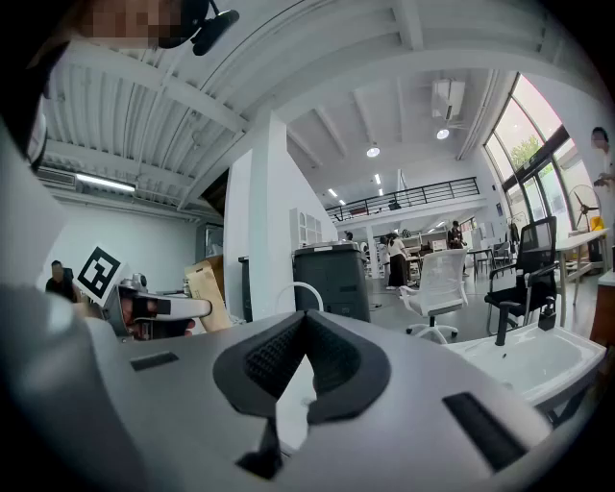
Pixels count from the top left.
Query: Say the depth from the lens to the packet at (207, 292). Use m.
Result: 0.19 m.
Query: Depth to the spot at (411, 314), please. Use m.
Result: 1.74 m.
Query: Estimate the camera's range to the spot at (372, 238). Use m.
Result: 5.63 m.
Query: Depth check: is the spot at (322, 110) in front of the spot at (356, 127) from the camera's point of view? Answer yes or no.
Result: Yes.
